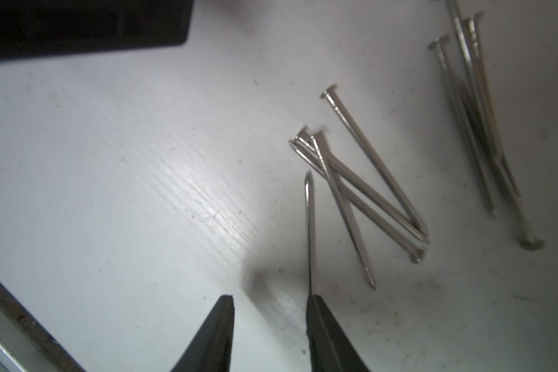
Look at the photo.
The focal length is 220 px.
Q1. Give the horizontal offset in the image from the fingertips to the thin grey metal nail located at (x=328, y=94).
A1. 2.5 cm right

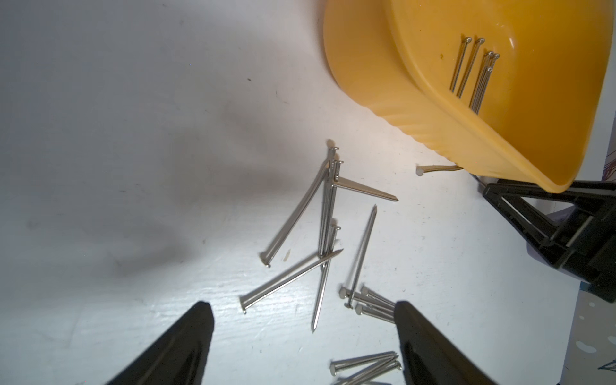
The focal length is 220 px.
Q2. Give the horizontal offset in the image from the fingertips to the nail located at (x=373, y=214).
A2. 5.3 cm right

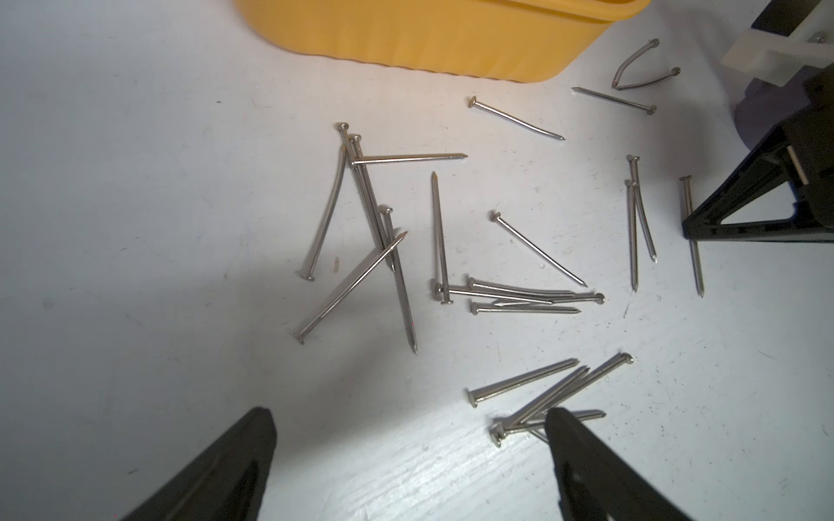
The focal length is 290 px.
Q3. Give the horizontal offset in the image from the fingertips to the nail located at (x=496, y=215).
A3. 5.1 cm right

